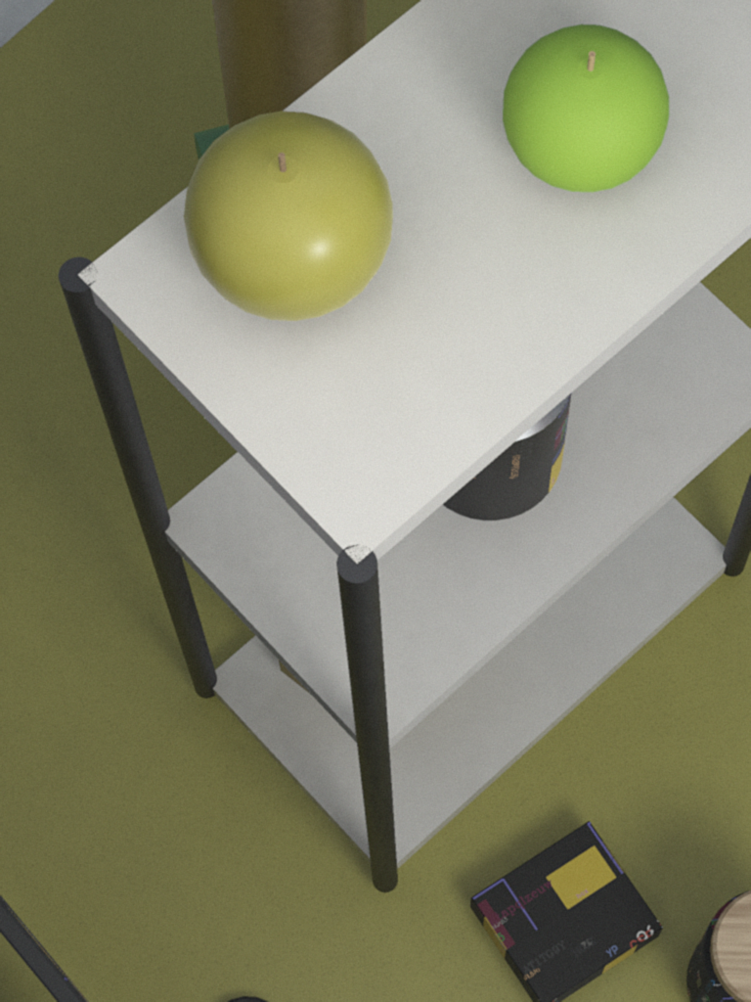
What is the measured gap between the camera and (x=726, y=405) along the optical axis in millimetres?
1203

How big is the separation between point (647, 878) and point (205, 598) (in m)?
0.323

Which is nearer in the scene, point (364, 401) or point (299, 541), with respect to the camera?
point (364, 401)

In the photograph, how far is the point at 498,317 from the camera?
0.918m

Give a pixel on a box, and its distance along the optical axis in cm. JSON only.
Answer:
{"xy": [565, 916], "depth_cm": 137.6}

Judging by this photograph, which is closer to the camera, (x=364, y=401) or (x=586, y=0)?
(x=364, y=401)

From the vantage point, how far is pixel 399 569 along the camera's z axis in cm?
117.6

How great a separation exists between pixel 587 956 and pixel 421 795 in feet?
0.454

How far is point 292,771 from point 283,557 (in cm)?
28.1

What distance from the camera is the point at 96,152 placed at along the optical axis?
1.597m

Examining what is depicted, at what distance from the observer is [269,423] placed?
90.4 centimetres

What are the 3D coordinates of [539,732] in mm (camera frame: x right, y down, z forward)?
(99, 140, 1431)

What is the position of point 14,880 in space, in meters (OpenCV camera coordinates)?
(-0.217, 0.228, 1.421)

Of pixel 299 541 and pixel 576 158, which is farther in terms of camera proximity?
pixel 299 541

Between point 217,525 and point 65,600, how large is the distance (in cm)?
32.3

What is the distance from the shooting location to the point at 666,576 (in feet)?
4.804

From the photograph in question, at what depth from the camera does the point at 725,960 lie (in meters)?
1.275

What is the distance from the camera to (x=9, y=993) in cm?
139.7
